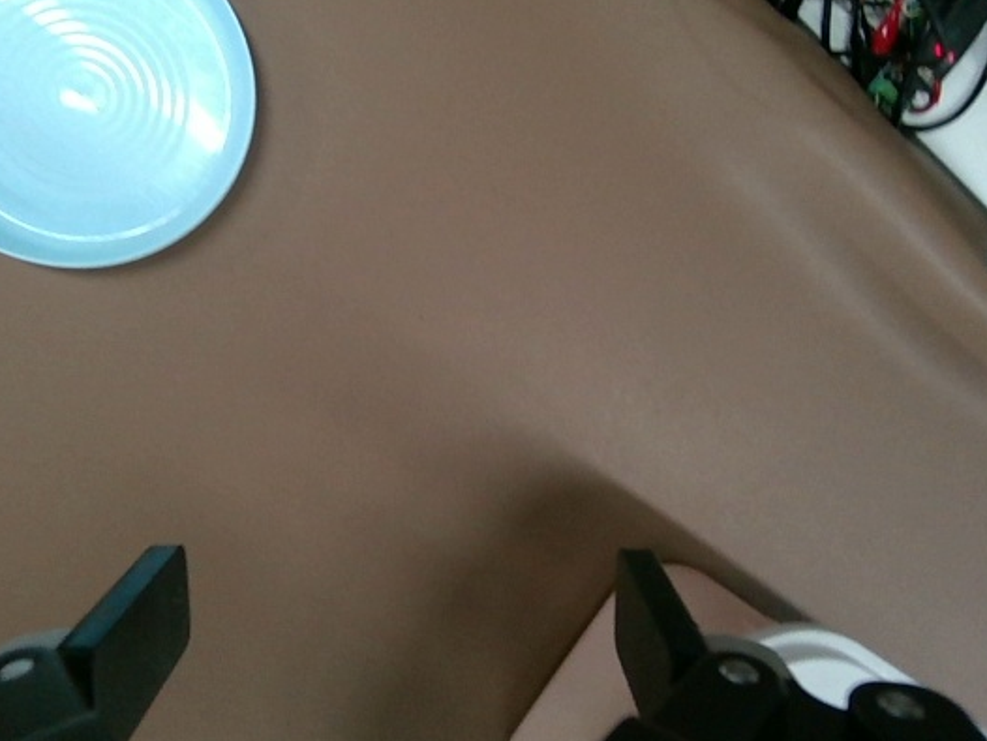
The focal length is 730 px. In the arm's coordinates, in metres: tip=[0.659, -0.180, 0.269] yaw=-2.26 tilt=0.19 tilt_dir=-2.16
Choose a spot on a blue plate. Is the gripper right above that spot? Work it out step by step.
Blue plate: pixel (60, 81)
Where the gripper would land: (343, 389)
Error right in the image ≈ -0.145 m
Error up in the image ≈ 0.173 m
Image right, in the arm's axes = (cos(yaw), sin(yaw)) = (cos(-2.26), sin(-2.26)) = (-0.636, -0.772)
Image up, in the arm's axes = (-sin(yaw), cos(yaw)) = (0.772, -0.636)
Move = error right × image right + error up × image up = -0.145 × (-0.636, -0.772) + 0.173 × (0.772, -0.636) = (0.226, 0.002) m
Target = tip + move = (0.659, -0.180) + (0.226, 0.002) = (0.885, -0.178) m
Distance to move = √(0.226² + 0.002²) = 0.226 m
Lined up (within 0.02 m)? 0.226 ≥ 0.02, so no
